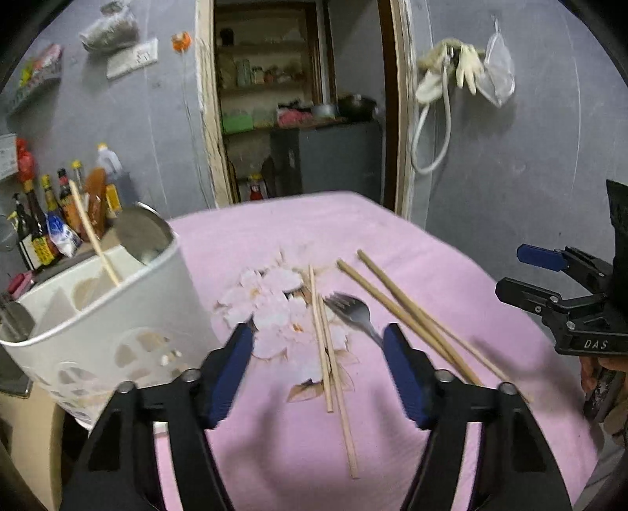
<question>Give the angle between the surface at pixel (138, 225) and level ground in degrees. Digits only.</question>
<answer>87</answer>
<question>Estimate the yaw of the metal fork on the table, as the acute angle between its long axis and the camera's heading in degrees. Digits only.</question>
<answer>32</answer>
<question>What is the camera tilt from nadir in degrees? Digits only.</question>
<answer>57</answer>
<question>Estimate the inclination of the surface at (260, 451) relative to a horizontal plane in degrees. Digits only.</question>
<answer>0</answer>
